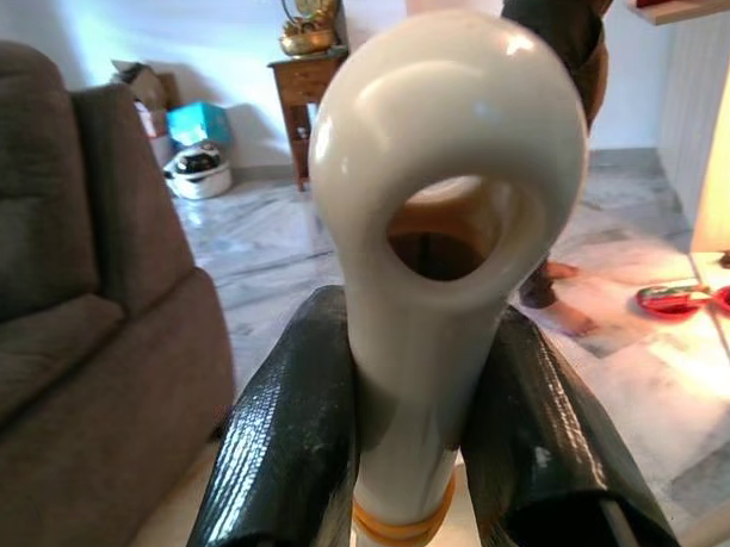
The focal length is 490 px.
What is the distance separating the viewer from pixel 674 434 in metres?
1.050

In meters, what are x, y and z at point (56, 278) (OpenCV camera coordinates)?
(-0.514, 0.008, 0.806)

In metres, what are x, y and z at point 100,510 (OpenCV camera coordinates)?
(-0.457, 0.411, 0.838)

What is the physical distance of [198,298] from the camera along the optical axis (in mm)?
1011

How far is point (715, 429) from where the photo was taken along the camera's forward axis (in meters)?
1.041

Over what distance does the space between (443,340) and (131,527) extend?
1.082 metres

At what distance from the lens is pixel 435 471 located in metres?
0.087

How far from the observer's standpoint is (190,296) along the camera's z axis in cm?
99.1

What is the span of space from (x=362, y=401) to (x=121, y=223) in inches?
35.66

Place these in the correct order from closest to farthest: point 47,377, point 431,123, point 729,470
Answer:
point 431,123 → point 47,377 → point 729,470

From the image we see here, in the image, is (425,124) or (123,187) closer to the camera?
(425,124)

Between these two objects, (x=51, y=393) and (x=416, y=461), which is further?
(x=51, y=393)

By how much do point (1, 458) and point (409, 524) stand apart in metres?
0.893

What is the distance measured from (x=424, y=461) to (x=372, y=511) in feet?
0.074

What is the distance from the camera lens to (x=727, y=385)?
1.144m

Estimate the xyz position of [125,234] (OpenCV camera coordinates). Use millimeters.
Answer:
(-429, -71, 868)

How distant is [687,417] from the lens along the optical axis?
1.082m

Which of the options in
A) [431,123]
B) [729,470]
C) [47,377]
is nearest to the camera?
[431,123]

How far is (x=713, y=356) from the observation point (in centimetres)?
122.8

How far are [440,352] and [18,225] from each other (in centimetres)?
91.1

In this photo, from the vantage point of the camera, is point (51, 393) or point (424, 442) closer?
point (424, 442)

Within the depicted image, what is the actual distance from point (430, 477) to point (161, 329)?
0.924 metres

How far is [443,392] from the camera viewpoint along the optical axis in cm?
7.0
